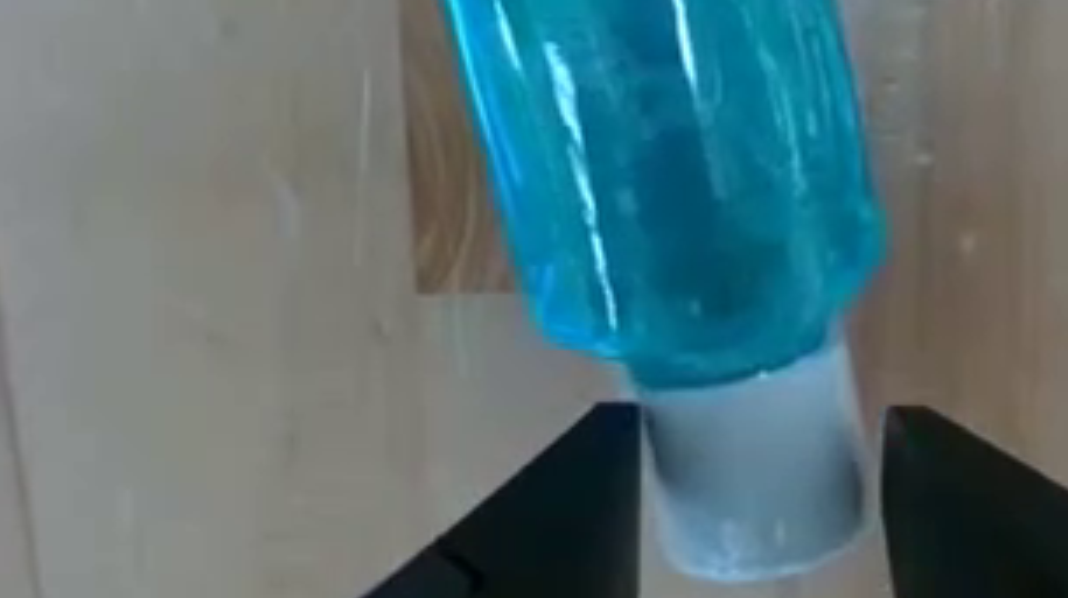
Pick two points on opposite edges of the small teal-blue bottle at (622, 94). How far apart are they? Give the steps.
Real span: about 3.5 cm
Edges: (477, 124), (845, 50)
Span in pixels = sqrt((845 - 477)^2 + (124 - 50)^2) = 375 px
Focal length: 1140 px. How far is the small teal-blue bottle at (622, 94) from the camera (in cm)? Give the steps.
Distance = focal length * real span / span in pixels = 1140 * 3.5 / 375 = 10.6 cm
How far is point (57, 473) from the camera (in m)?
0.12
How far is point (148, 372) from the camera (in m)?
0.12
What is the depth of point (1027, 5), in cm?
12.1
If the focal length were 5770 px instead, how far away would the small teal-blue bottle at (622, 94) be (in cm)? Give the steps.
Distance = focal length * real span / span in pixels = 5770 * 3.5 / 375 = 53.9 cm
